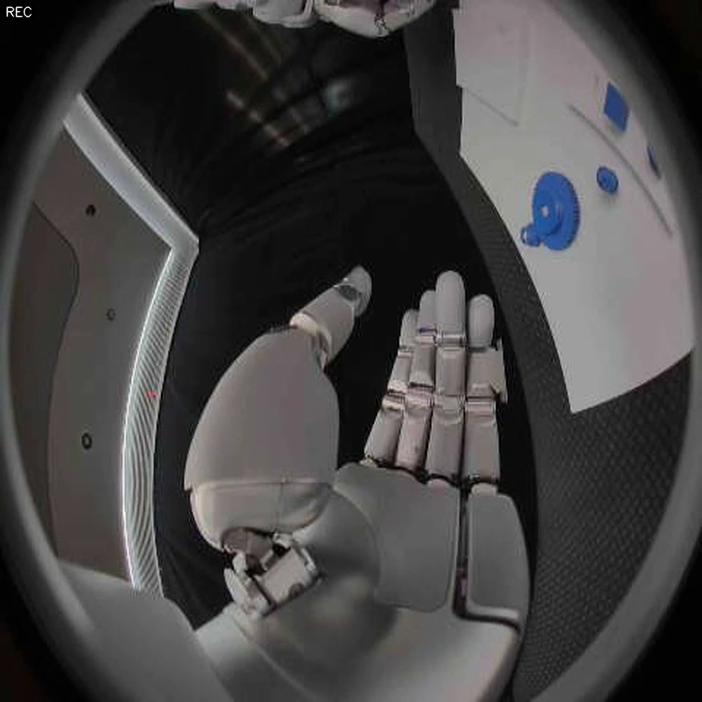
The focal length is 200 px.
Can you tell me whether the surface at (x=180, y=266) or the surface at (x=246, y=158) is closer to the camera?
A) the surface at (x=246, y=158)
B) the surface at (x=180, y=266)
A)
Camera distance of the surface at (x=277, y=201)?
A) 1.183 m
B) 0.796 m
A)
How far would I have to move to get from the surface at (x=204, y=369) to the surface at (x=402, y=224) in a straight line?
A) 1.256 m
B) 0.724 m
A)
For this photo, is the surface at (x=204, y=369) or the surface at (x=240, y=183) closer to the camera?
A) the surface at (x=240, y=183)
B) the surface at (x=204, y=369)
B)
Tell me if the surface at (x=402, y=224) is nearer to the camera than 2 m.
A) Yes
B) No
A)
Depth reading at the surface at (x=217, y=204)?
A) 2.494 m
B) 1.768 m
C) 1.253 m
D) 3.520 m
C)
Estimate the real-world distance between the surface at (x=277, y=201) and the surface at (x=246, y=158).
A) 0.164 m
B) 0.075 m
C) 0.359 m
C)
